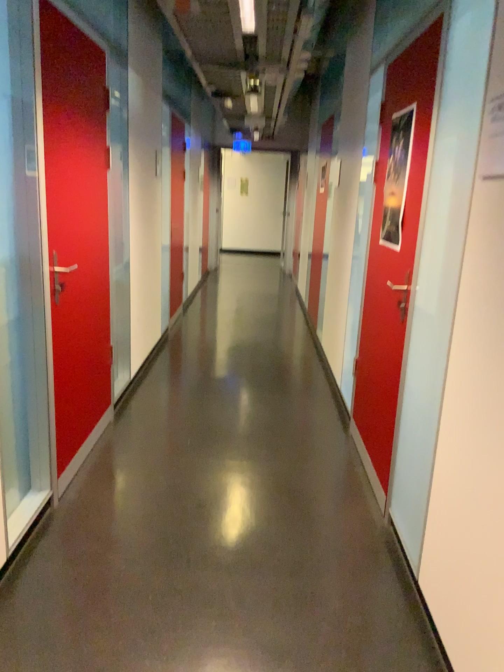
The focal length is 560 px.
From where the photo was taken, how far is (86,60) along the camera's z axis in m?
2.63

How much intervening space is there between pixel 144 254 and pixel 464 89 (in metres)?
2.79

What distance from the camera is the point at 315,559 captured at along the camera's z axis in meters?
2.27

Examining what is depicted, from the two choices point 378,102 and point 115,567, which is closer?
point 115,567

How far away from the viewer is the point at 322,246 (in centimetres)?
479

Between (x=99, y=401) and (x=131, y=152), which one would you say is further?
(x=131, y=152)

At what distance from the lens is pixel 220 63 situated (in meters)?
3.95

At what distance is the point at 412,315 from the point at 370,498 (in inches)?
38.7

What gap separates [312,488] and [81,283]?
1535mm

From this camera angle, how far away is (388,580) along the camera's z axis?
2.17 m

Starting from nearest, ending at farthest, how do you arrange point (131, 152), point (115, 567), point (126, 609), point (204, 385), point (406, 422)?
point (126, 609) → point (115, 567) → point (406, 422) → point (131, 152) → point (204, 385)

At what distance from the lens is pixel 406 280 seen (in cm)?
254

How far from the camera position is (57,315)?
2.38 metres

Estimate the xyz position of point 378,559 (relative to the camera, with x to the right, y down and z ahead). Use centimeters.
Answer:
(52, 95, 230)

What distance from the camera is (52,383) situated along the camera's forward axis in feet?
7.71

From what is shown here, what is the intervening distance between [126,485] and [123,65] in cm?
249

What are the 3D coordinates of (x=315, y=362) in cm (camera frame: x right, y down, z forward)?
(54, 29, 475)

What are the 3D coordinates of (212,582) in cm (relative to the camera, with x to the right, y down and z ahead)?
(-14, 96, 210)

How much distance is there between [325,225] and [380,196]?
1.78 metres

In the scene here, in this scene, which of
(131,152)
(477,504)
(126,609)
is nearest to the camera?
(477,504)

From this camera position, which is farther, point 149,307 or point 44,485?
point 149,307

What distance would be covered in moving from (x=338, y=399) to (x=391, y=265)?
1.41 metres

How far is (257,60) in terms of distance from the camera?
3.49 m
